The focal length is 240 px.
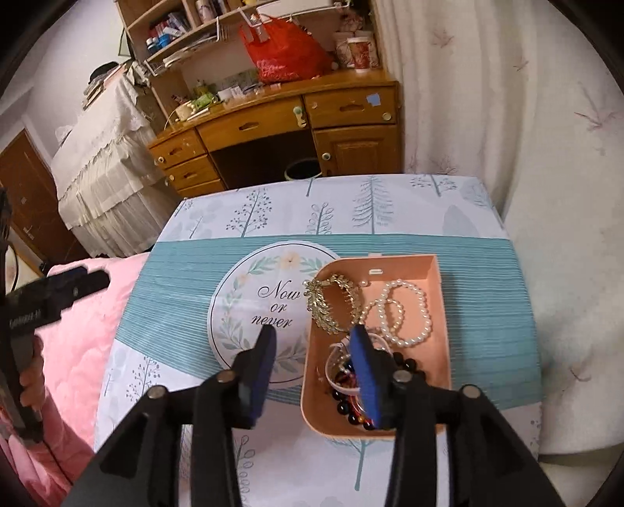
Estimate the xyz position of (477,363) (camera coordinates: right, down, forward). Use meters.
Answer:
(0.175, 0.101, 0.196)

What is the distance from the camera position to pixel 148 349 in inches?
11.68

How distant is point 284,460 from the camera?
0.19 meters

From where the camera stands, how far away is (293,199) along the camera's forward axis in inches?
15.96

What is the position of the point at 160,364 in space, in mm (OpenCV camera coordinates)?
(-225, 141, 277)

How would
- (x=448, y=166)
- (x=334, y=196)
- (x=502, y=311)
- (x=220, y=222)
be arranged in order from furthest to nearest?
1. (x=448, y=166)
2. (x=220, y=222)
3. (x=334, y=196)
4. (x=502, y=311)

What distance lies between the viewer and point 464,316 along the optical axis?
22.9 centimetres

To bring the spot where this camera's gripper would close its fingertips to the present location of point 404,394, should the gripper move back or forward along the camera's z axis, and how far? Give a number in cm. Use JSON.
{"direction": "back", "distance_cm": 6.1}

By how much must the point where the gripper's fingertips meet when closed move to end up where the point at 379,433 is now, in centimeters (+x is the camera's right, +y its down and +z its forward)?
(5.5, 10.4, 3.3)

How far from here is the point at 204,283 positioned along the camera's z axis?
0.34 m

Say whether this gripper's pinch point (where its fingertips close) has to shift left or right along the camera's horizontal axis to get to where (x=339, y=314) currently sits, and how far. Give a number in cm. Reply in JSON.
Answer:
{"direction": "right", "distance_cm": 2.6}

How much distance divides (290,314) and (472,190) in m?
0.36

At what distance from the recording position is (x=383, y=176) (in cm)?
39.1

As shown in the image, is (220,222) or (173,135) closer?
(220,222)

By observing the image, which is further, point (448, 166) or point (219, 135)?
point (219, 135)

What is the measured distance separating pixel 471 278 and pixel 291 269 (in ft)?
0.78

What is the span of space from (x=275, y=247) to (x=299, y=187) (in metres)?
0.14

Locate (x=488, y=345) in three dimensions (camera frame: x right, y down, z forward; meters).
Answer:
(0.194, 0.085, 0.202)

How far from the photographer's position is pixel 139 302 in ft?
1.18

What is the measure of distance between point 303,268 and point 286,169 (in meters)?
1.10

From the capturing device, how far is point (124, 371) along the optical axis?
28.1cm

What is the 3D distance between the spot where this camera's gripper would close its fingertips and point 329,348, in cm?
10.7

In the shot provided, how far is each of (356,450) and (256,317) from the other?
19.6 cm

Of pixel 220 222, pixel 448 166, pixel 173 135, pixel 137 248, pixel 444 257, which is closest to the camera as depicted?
pixel 444 257

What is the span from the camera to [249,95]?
82.3cm

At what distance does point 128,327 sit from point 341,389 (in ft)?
1.28

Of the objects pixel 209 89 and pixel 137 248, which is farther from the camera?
pixel 137 248
